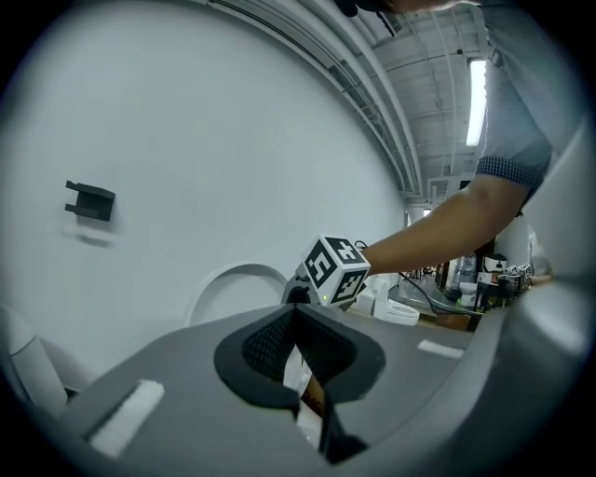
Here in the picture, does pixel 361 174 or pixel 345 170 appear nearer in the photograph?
pixel 345 170

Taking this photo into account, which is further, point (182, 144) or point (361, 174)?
point (361, 174)

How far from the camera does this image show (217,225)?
1.661 feet

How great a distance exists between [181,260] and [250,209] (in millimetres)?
342

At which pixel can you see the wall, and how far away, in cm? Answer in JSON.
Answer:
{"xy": [187, 141], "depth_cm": 39.2}

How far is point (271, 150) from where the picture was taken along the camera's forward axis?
63.5cm

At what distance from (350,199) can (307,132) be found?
635mm

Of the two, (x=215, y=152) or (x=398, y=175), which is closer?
(x=215, y=152)

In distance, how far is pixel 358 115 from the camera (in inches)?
49.06

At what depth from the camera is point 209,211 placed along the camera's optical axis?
482mm

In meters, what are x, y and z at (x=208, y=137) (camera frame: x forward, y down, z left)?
(0.440, -0.404, 0.351)

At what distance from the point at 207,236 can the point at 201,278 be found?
0.526ft

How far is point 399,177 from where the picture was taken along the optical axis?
83.88 inches

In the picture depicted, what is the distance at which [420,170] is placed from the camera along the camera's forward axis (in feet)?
5.521

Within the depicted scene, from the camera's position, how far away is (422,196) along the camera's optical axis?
2423 mm

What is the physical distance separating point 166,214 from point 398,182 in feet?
11.262

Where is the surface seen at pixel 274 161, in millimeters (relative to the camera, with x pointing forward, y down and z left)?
(650, -382, 107)

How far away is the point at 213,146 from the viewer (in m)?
0.461
